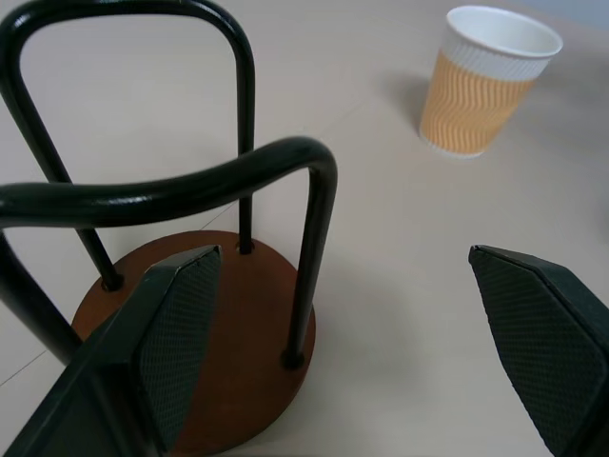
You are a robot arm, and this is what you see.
nearer the camera? the spot at column 349, row 361 or the spot at column 379, row 140
Answer in a sentence.
Answer:
Between the spot at column 349, row 361 and the spot at column 379, row 140, the one more in the foreground is the spot at column 349, row 361.
nearer the camera? the spot at column 52, row 339 or the spot at column 326, row 316
Answer in a sentence.
Answer:
Between the spot at column 52, row 339 and the spot at column 326, row 316, the one more in the foreground is the spot at column 52, row 339.
nearer the camera? the spot at column 576, row 398 or the spot at column 468, row 52
Answer in a sentence.
Answer:
Between the spot at column 576, row 398 and the spot at column 468, row 52, the one more in the foreground is the spot at column 576, row 398.
How far are the spot at column 576, row 398 and the spot at column 468, row 52 from each other? Answer in a sentence.
Answer:
Going straight from the spot at column 576, row 398 to the spot at column 468, row 52 covers 22.3 cm.
Tell me how far into the scene the spot at column 377, row 367 sits, measured from the camera. Answer in a sentence.
Answer:
The spot at column 377, row 367 lies at roughly 17.0 cm from the camera.
